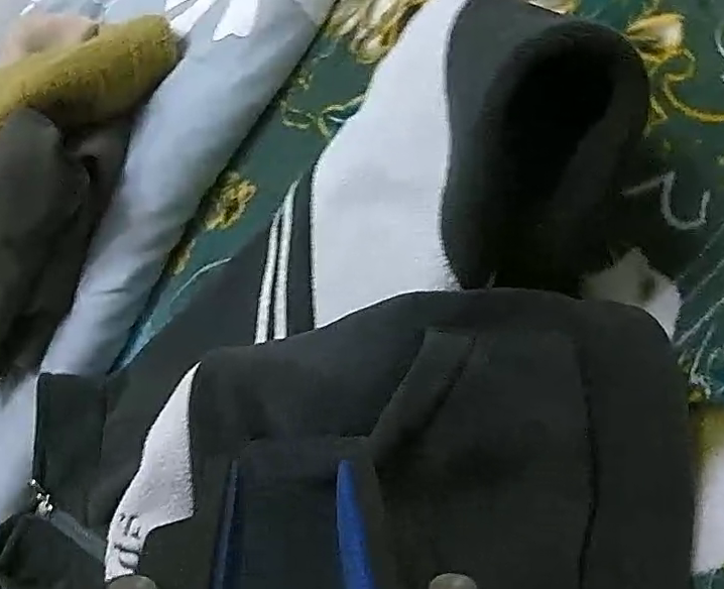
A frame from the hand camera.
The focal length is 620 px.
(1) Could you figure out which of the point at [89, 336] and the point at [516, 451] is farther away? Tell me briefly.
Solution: The point at [89, 336], I'd say.
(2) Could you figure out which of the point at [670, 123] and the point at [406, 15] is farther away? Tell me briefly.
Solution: The point at [406, 15], I'd say.
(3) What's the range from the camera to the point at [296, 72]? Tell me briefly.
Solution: Close to 43 centimeters.
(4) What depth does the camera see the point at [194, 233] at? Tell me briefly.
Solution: Looks like 43 centimeters.
